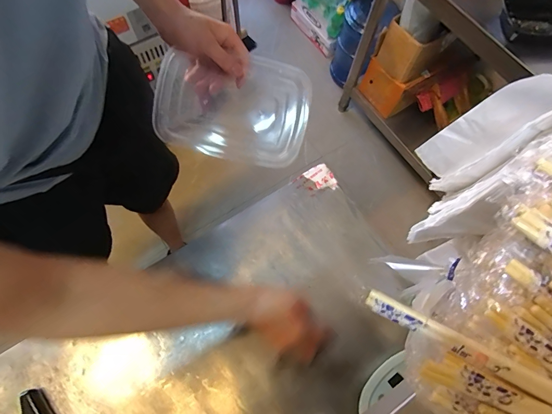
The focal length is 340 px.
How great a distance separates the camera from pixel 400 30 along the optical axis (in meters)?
1.093

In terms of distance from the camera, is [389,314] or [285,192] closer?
[389,314]

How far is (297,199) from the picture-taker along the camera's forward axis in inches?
24.17

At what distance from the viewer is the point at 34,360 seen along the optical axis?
1.693 ft

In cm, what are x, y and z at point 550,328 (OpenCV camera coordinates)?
(14.7, 6.5, 18.1)

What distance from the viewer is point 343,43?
1.453 m

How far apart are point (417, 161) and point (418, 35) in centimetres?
45.4

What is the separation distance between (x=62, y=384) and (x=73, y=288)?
28.3cm

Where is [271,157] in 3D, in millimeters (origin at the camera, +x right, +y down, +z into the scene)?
(-7, -69, 473)

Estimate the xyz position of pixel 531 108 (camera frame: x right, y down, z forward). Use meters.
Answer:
(0.203, -0.078, 0.267)

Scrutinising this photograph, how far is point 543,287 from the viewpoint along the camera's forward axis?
0.182 metres

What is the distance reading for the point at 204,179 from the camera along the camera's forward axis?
1.372m

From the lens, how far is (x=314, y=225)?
60.3cm

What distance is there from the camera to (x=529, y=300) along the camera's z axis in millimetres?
186

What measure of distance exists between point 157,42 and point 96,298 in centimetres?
92.7

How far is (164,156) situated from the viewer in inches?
34.37

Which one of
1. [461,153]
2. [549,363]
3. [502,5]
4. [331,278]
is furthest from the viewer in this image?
[502,5]

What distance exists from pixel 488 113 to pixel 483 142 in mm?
34

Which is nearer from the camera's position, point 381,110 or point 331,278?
point 331,278

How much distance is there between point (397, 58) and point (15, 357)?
1265mm

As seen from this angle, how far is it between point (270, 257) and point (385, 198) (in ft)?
3.281

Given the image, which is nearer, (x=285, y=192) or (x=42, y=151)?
(x=42, y=151)

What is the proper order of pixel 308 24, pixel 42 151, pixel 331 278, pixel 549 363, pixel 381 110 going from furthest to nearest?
pixel 308 24 → pixel 381 110 → pixel 331 278 → pixel 42 151 → pixel 549 363
